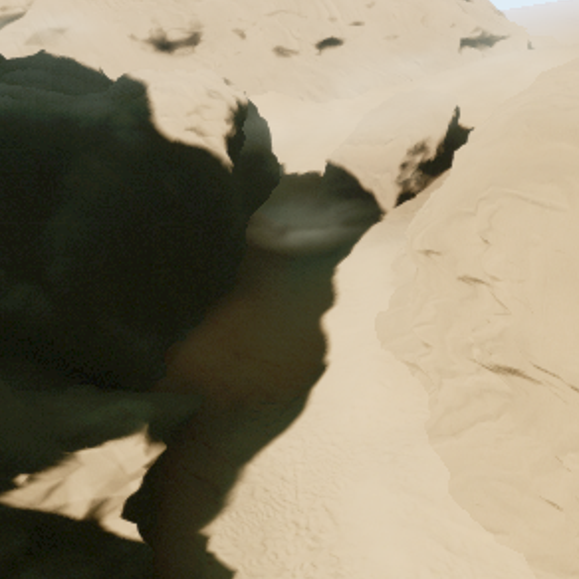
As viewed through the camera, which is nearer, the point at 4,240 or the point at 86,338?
the point at 86,338

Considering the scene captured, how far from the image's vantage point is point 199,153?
32.7 metres

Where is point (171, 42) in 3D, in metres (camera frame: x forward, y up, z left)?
(72.32, 26.42, 11.90)

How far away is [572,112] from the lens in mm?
16579

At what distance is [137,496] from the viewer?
2190cm

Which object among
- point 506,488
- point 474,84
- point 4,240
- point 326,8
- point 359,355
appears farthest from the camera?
point 326,8

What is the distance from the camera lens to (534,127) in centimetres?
1702

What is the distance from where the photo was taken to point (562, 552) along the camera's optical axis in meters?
15.8

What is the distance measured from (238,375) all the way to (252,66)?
158 ft

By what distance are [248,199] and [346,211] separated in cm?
911

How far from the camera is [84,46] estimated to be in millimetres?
73230

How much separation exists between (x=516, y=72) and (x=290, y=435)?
4297cm

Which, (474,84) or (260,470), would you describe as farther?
(474,84)

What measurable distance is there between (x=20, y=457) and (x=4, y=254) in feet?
47.4

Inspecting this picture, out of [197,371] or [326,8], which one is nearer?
[197,371]

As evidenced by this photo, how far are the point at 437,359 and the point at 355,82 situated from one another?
47.9 meters

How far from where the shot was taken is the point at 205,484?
23.8m

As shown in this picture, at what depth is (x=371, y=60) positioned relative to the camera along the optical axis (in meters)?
64.4

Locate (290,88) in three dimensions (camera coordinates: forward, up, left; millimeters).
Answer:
(65729, 20320, -564)

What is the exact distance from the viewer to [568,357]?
1500 centimetres

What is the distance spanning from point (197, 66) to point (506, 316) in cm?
6156

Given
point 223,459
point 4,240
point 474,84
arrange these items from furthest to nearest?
point 474,84, point 4,240, point 223,459

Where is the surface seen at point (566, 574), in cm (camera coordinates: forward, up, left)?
(1551, -752, -726)
